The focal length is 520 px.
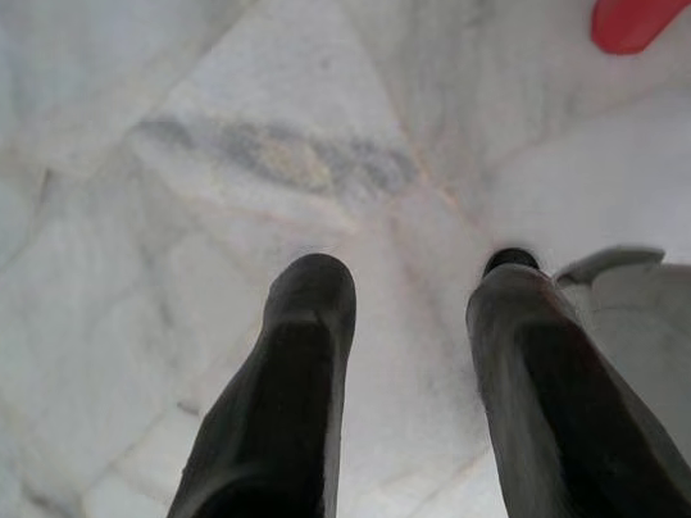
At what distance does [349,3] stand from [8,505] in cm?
83.7

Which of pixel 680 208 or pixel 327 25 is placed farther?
pixel 327 25

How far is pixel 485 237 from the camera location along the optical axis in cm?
63.3

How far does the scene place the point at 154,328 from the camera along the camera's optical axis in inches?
28.14

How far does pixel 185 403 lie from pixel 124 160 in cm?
34.2

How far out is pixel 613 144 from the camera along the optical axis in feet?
2.00

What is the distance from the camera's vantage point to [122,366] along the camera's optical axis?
0.72 m

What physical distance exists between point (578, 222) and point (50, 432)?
762 millimetres

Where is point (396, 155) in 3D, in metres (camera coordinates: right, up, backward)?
(0.065, 0.131, -0.658)

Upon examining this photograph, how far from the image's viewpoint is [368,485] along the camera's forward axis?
654mm

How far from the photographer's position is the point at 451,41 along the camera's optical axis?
0.65m

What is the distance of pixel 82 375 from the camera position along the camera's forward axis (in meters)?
0.73

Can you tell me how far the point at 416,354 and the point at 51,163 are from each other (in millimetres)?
574

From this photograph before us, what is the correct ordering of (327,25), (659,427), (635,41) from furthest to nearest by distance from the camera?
1. (327,25)
2. (635,41)
3. (659,427)

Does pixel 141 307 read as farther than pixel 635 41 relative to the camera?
Yes

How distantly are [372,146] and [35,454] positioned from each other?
0.63 m

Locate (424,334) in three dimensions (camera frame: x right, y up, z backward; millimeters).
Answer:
(99, -94, -643)

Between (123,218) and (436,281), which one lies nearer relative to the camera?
(436,281)

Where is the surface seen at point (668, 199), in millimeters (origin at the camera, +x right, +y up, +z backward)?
(386, 72, -599)

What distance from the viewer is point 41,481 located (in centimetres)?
74.0

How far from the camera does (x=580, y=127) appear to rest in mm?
618

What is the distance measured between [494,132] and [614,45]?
170 millimetres

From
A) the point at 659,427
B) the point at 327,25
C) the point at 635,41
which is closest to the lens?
the point at 659,427
